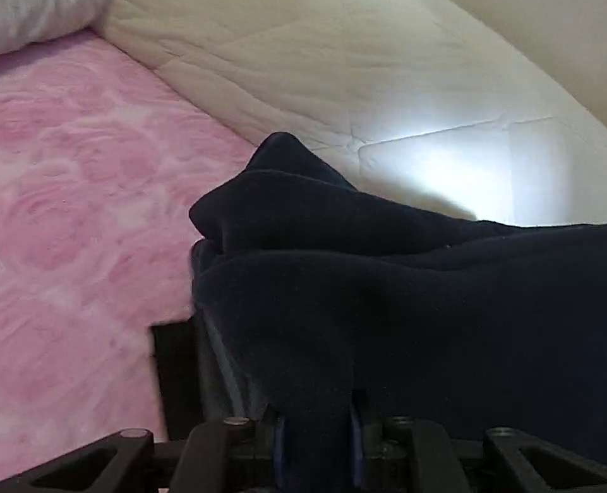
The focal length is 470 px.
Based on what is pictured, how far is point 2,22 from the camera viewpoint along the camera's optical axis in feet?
1.53

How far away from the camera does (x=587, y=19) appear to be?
520 millimetres

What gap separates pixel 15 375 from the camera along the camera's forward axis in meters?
0.33

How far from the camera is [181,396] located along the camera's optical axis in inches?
14.69

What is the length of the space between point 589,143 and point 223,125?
0.44 metres

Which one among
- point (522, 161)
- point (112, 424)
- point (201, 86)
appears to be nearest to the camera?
point (112, 424)

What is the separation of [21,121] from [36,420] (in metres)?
0.35

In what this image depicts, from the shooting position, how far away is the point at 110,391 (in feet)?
1.17

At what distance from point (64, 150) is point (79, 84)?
0.13 m

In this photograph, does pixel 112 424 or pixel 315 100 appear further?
pixel 315 100

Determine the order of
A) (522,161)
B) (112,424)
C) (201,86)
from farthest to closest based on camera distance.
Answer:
(201,86)
(522,161)
(112,424)

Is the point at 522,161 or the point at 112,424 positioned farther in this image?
the point at 522,161

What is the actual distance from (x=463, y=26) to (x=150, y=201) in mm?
382

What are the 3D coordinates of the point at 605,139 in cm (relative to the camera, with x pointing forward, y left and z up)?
(46.9, -35.1, 13.7)

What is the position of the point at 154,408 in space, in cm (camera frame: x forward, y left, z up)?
(36.3, 12.5, -13.0)

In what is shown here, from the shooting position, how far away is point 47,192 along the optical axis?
44.4 cm

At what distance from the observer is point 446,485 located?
0.07 metres

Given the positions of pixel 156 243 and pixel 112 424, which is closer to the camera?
pixel 112 424

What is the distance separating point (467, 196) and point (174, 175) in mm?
321

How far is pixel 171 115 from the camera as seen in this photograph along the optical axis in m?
0.57

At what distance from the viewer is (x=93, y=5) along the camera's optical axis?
1.960ft

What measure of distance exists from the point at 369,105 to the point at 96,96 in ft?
1.12

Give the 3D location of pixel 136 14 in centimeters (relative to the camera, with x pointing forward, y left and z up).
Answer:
(58.4, 23.6, 33.2)
